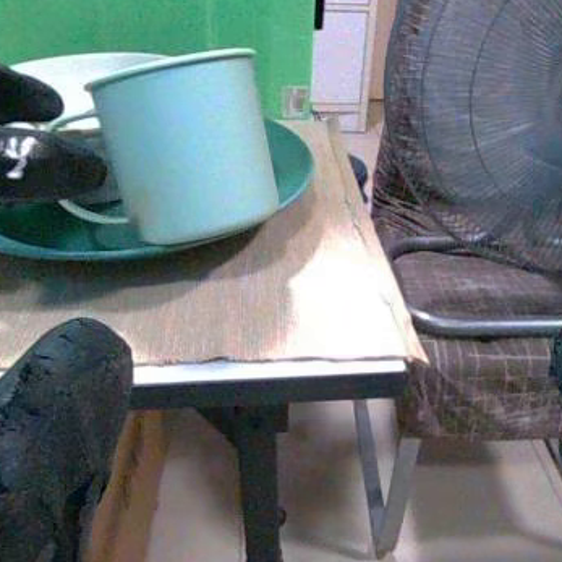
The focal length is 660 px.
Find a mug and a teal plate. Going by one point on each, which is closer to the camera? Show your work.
Mug: at (178, 117), depth ≈ 28.3 cm
Teal plate: at (38, 230), depth ≈ 37.0 cm
Depths: 28.3 < 37.0
Closer to the camera: mug
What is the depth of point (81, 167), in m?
0.267
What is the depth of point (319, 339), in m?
0.307
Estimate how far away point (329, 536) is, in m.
0.948
